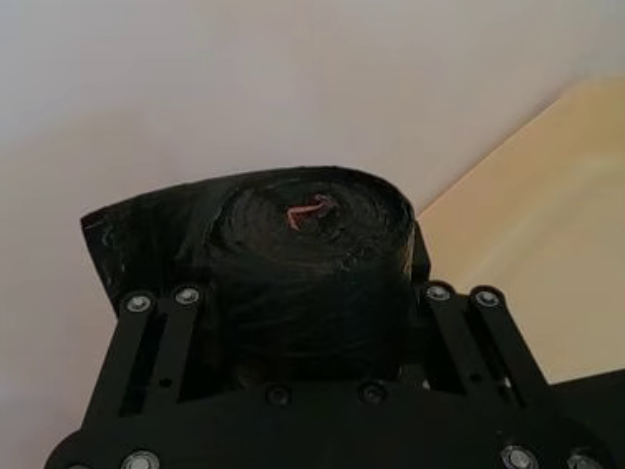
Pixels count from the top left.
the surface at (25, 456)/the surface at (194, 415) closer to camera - The surface at (194, 415).
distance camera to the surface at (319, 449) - 11.5 cm.
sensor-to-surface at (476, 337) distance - 15.2 cm.
